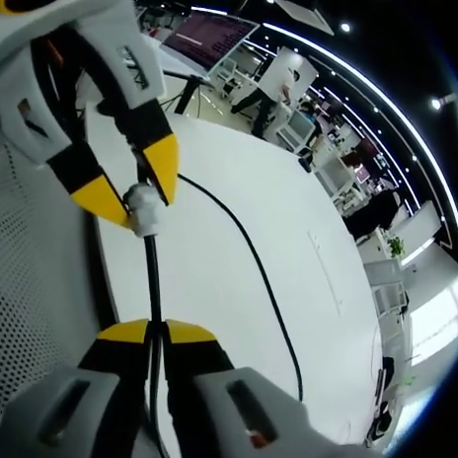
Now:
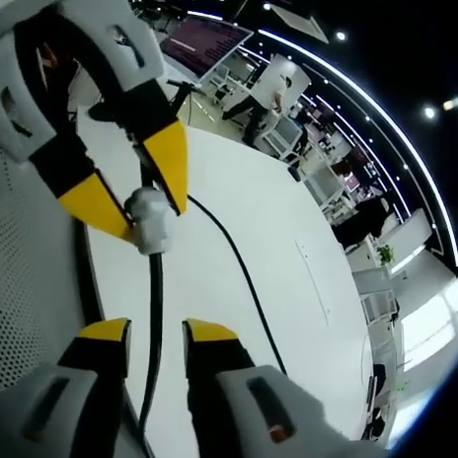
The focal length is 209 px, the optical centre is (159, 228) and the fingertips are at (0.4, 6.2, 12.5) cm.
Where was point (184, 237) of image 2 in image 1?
[193, 226]
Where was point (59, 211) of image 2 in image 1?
[68, 206]
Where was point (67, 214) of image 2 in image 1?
[76, 208]
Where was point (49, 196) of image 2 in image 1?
[63, 193]
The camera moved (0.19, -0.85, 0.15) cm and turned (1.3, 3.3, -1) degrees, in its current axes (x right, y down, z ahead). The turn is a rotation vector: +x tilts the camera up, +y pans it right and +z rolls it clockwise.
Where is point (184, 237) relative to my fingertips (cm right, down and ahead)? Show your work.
Match in image 1: (193, 226)
Lens distortion: small
Without the rotation = (193, 226) rotated by (-1.3, -3.3, 1) degrees = (181, 231)
Parallax in y = 231 - 237 = -6 px, too small to triangulate
Depth by eye ≈ 35.4 cm
Right of the camera = (x - centre x) · depth / focal length = (184 - 159) · 35.4 / 209 = 4.2 cm
Down from the camera = (y - centre y) · depth / focal length = (237 - 228) · 35.4 / 209 = 1.5 cm
From the fingertips = (right, down, depth) - fingertips = (4.2, 1.5, 35.4) - (0.4, 6.2, 12.5) = (3.8, -4.7, 22.9) cm
Between the fingers? no
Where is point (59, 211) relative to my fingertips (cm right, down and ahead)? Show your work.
Match in image 1: (68, 206)
Lens distortion: small
Without the rotation = (68, 206) rotated by (-1.3, -3.3, 1) degrees = (54, 209)
Parallax in x = 54 - 59 = -5 px, too small to triangulate
Depth by eye ≈ 28.2 cm
Right of the camera ≈ -14.6 cm
Down from the camera ≈ -2.5 cm
From the fingertips = (right, down, depth) - fingertips = (-14.6, -2.5, 28.2) - (0.4, 6.2, 12.5) = (-15.0, -8.7, 15.7) cm
Between the fingers? no
